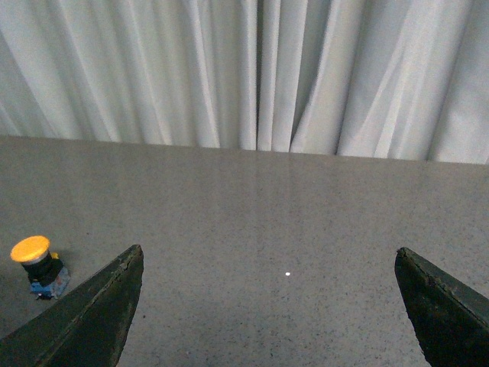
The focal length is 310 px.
Looking down the gripper's axis, the fingertips are behind the yellow button by 17.2 cm.
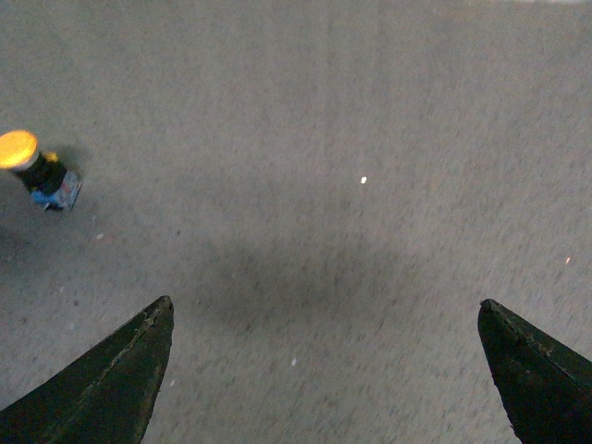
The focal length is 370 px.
Looking down the gripper's axis, the fingertips are behind the yellow button at (17, 143) by 20.4 cm.
